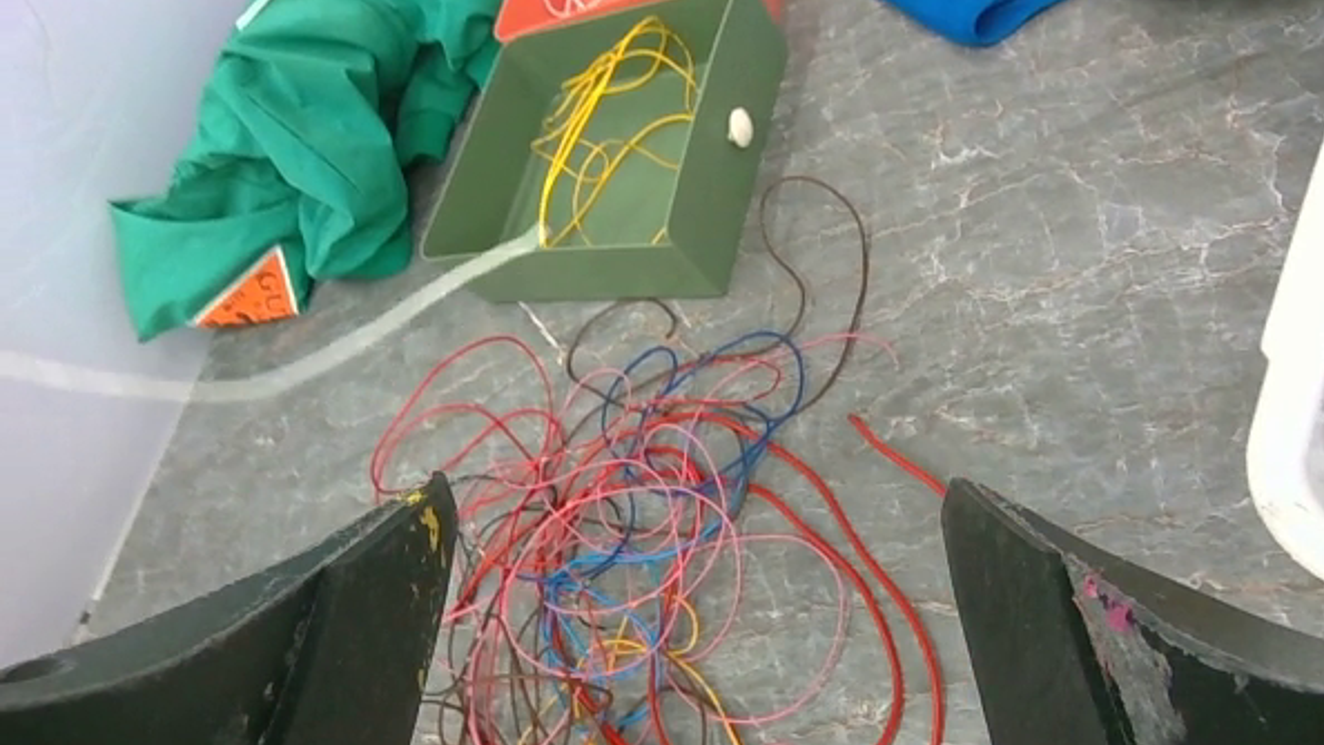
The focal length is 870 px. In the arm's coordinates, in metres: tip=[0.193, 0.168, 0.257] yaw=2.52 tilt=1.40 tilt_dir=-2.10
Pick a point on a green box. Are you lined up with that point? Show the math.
Green box: at (696, 204)
Where the gripper would land, going straight down: (1005, 704)
Offset right in the image: about -0.107 m
Offset up in the image: about 0.256 m
Image right, in the arm's axes = (cos(yaw), sin(yaw)) = (cos(2.52), sin(2.52)) = (-0.813, 0.582)
Image up, in the arm's axes = (-sin(yaw), cos(yaw)) = (-0.582, -0.813)
Move = offset right * image right + offset up * image up = -0.107 * (-0.813, 0.582) + 0.256 * (-0.582, -0.813) = (-0.062, -0.270) m
Target = tip + move = (0.193, 0.168) + (-0.062, -0.270) = (0.131, -0.102) m
Distance to move = sqrt((-0.062)^2 + (-0.270)^2) = 0.277 m
Lined up (within 0.02 m)? 0.277 >= 0.02, so no
